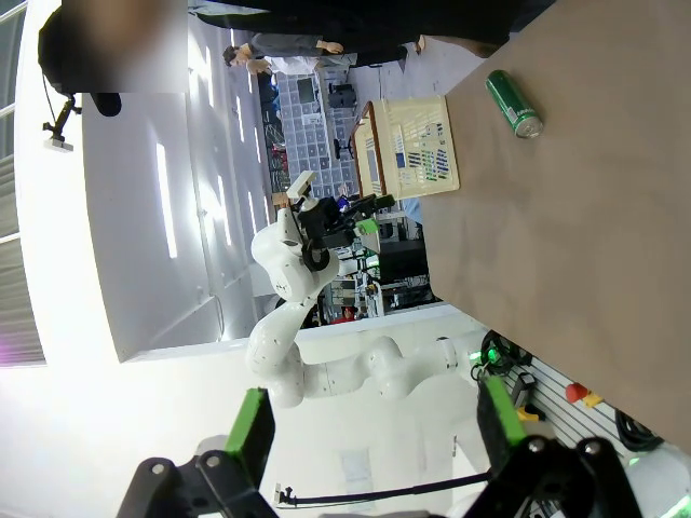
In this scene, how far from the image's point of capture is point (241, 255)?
5.542m

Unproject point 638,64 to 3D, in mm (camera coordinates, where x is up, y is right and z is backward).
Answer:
(226, 318, -304)

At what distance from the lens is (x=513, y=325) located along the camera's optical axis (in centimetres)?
75.3

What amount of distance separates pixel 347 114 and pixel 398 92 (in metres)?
2.170

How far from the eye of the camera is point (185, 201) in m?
3.719

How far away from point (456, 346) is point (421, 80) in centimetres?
300.6

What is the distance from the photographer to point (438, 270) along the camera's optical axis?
124.9 centimetres

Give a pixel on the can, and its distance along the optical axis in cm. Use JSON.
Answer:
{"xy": [514, 105], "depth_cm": 54.3}

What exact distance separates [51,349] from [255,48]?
287.5 centimetres

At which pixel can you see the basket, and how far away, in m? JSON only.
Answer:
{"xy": [416, 145], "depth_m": 0.917}

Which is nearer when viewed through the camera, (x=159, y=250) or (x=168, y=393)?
(x=168, y=393)

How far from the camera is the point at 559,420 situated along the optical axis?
0.788m

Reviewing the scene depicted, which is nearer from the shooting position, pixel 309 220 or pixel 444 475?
pixel 309 220

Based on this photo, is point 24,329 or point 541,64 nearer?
point 541,64

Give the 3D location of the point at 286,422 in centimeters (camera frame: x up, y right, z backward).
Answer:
(-90.0, -37.5, -214.2)

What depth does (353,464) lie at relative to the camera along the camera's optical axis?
220.0 centimetres

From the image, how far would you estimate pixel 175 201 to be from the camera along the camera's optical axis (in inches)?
136.68

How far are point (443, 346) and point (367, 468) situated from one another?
1.476m

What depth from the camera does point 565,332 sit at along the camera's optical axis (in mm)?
564
